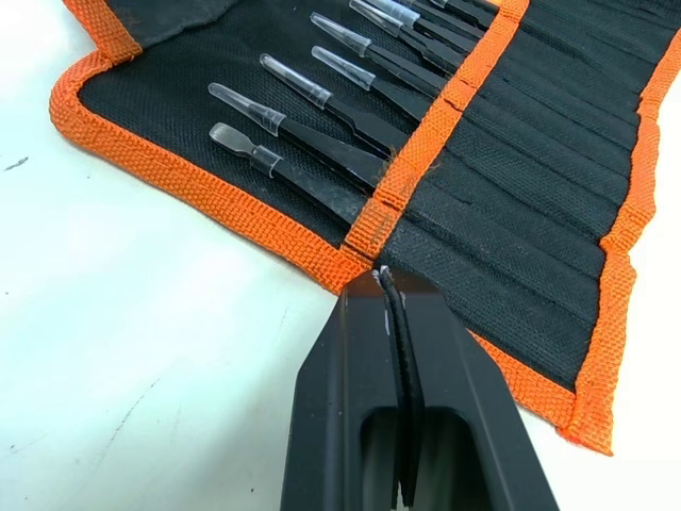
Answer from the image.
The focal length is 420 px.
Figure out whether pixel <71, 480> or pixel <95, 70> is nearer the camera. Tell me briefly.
Pixel <71, 480>, I think.
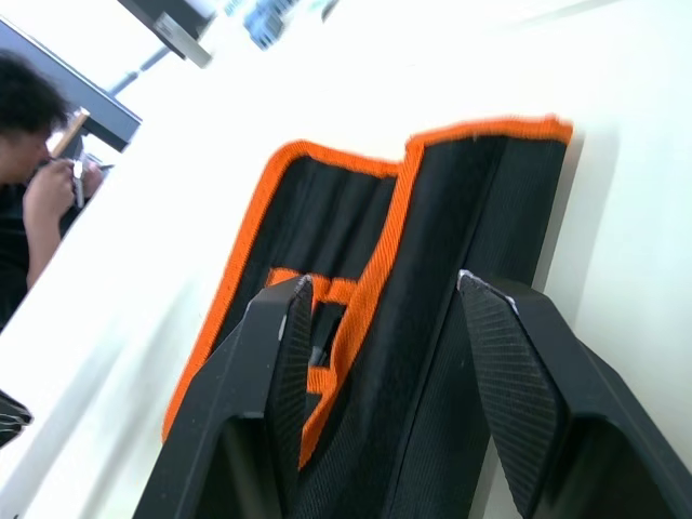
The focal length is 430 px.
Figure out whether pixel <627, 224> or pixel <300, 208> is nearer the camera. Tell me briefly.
Pixel <627, 224>, I think.
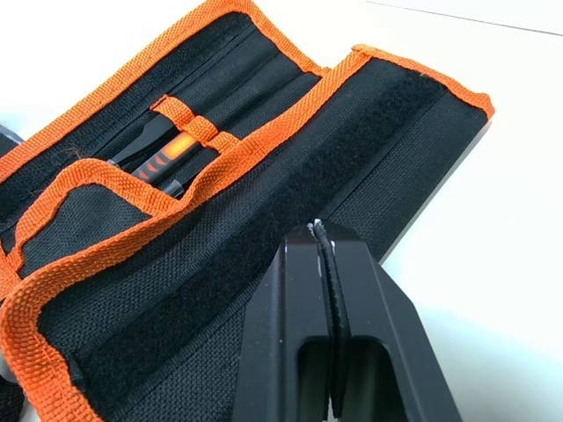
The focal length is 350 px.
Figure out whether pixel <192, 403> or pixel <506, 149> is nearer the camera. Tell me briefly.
Pixel <192, 403>, I think.
